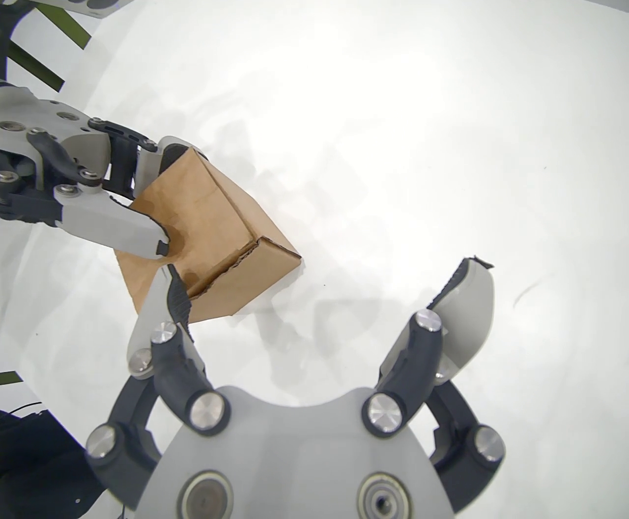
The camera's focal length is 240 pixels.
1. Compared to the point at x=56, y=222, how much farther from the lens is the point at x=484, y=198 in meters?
0.067
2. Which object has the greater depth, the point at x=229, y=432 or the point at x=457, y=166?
point at x=457, y=166
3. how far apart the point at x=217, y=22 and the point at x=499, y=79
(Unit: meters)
0.321
